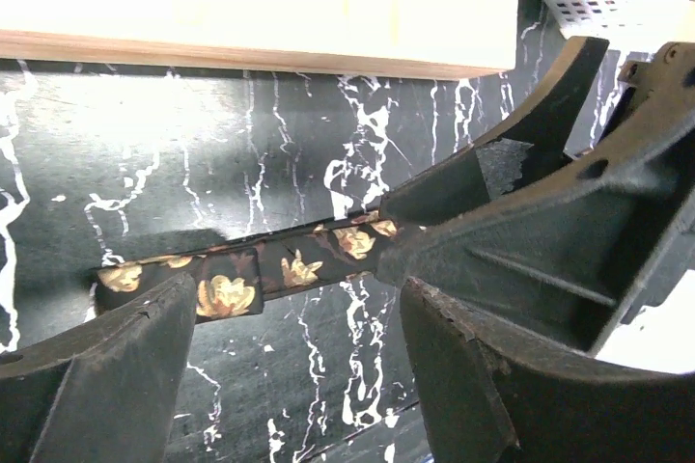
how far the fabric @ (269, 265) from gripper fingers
2.4 in.
